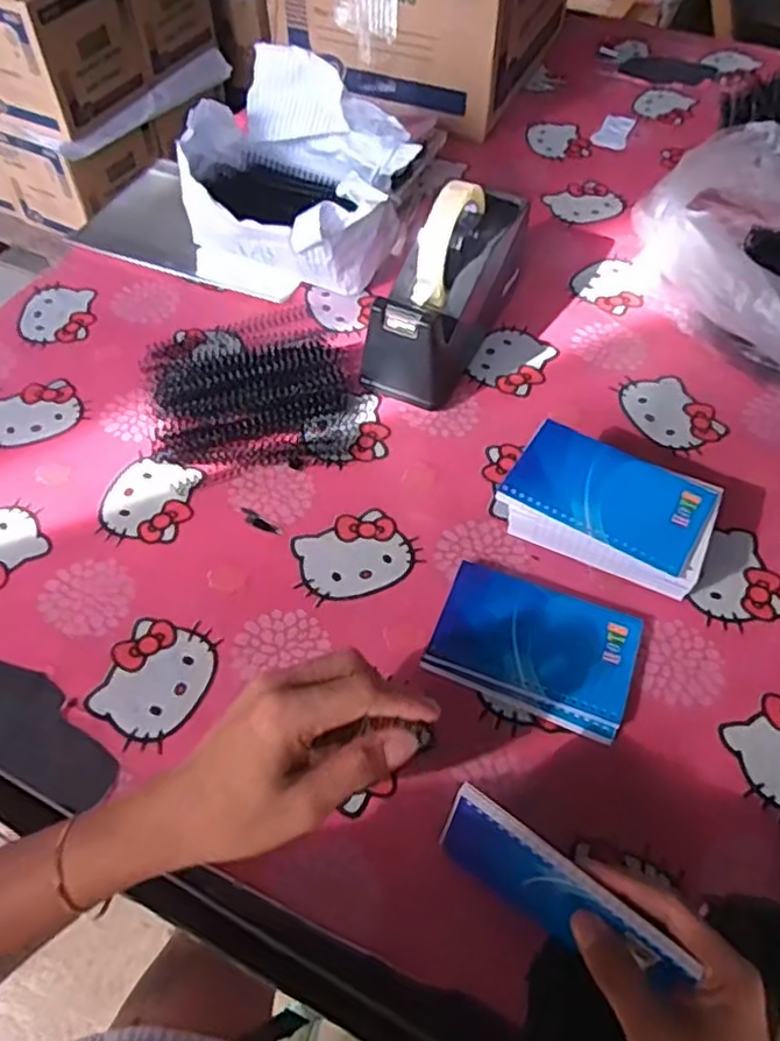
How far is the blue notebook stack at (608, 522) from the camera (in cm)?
52.5
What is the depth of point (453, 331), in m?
0.588
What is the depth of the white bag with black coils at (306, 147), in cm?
70.0
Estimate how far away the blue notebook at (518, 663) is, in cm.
49.0
